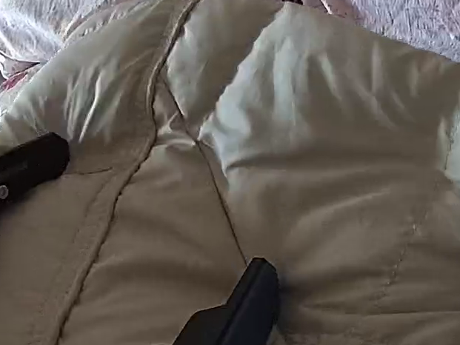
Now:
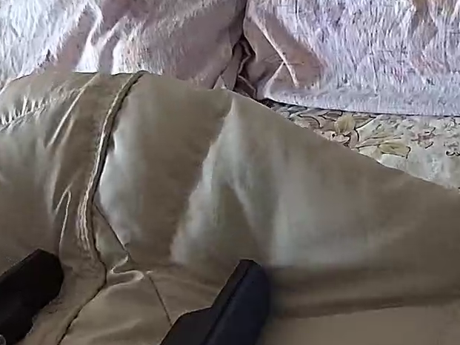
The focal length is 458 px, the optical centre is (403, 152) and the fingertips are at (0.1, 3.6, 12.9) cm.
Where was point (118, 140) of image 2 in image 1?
[189, 29]
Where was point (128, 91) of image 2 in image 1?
out of view
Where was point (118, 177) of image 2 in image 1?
[185, 52]
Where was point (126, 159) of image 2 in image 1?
[193, 41]
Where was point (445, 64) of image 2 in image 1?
out of view
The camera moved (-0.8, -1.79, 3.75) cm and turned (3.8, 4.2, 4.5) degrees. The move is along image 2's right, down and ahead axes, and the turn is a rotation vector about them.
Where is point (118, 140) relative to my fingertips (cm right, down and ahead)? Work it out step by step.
Match in image 1: (189, 29)
Lens distortion: too large to triangulate
Depth ≈ 12.2 cm
Right of the camera ≈ -8.8 cm
Down from the camera ≈ -0.4 cm
Offset = (right, down, depth) - fingertips = (-8.8, -0.4, 12.2) - (0.1, 3.6, 12.9) = (-8.9, -4.0, -0.7) cm
Between the fingers? no
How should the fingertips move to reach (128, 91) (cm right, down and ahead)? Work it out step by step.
Match in image 1: out of view, so can't triangulate
Depth ≈ 13.0 cm
Right of the camera ≈ -9.1 cm
Down from the camera ≈ -2.0 cm
Offset = (right, down, depth) - fingertips = (-9.1, -2.0, 13.0) - (0.1, 3.6, 12.9) = (-9.2, -5.6, 0.1) cm
Between the fingers? no
